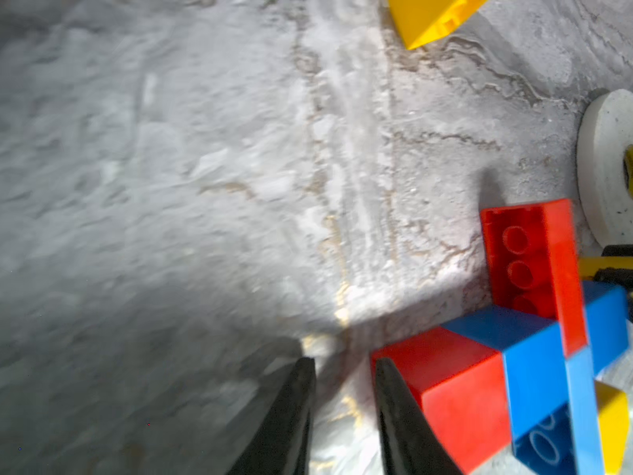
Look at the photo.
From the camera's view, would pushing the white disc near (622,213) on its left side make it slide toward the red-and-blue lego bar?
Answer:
No.
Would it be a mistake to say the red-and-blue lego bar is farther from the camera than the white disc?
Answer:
Yes.
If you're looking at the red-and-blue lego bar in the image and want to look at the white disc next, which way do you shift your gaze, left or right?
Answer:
Right.
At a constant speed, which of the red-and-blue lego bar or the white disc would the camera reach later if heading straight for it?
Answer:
The white disc.
